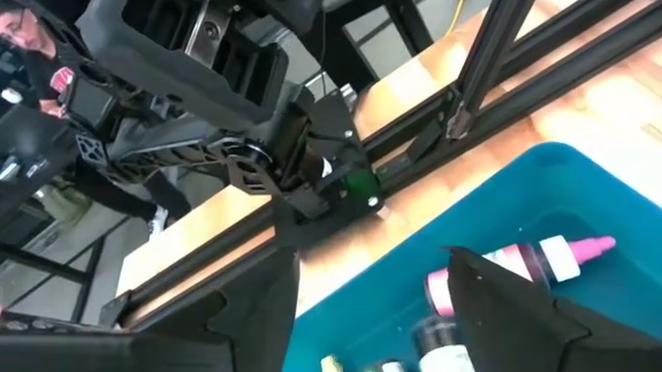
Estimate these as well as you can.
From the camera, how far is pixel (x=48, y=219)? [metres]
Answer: 3.57 metres
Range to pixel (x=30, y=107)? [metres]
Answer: 1.66 metres
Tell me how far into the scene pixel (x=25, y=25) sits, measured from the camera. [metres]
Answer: 1.98 metres
